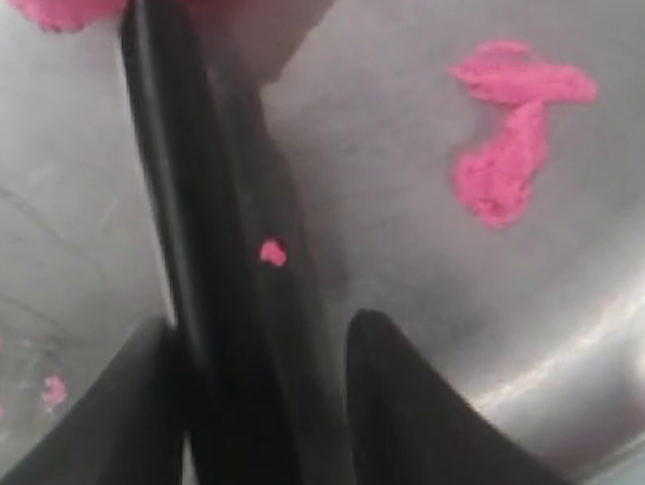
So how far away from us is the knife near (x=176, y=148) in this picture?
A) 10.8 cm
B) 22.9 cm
A
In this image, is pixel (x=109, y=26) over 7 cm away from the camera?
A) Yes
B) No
A
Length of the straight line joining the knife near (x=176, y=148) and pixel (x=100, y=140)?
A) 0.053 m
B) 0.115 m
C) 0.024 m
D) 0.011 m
C
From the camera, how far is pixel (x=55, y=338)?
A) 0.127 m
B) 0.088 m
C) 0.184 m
A
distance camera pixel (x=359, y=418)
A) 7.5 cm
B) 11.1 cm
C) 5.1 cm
B
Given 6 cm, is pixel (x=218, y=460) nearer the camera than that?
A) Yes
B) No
B
